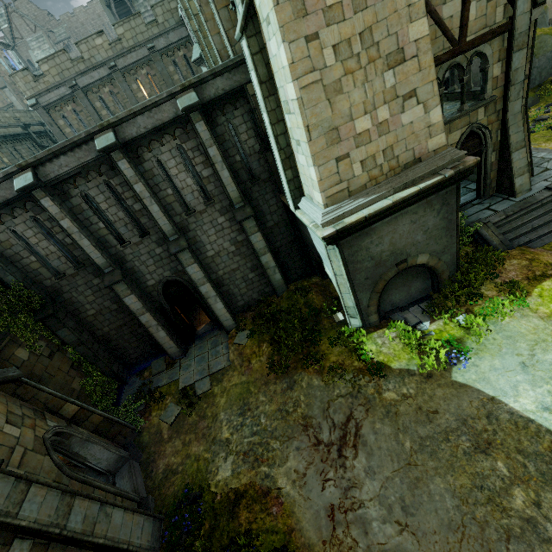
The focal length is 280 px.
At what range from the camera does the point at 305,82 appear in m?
7.06

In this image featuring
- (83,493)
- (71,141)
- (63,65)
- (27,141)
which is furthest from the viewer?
(27,141)

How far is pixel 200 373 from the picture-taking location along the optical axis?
519 inches

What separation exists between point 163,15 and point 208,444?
27.5 meters

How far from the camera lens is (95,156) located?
10.2 meters

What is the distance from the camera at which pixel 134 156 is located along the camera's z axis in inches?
422

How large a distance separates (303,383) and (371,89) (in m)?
9.71

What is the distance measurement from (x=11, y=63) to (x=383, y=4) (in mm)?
53535

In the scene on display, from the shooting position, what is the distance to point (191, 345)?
593 inches

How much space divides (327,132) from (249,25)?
140 inches

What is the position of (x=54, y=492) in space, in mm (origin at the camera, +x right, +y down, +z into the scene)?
(-5458, 5351, 6809)

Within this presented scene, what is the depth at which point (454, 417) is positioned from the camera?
26.2ft

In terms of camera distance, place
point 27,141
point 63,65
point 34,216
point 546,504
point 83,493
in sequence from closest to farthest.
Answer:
1. point 546,504
2. point 83,493
3. point 34,216
4. point 63,65
5. point 27,141

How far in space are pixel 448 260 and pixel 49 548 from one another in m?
14.5

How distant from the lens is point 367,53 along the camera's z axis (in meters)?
7.08

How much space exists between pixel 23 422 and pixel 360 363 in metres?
10.6

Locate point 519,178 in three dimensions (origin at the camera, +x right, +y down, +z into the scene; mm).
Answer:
(10752, -4282, 12180)

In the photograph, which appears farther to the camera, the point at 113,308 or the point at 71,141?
the point at 113,308

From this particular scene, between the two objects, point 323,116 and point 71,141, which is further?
point 71,141

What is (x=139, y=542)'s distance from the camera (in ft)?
26.0

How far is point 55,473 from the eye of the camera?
766 cm

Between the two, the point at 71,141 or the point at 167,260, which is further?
the point at 167,260

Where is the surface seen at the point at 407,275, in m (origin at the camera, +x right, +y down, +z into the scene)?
(5.16, -0.02, 10.83)
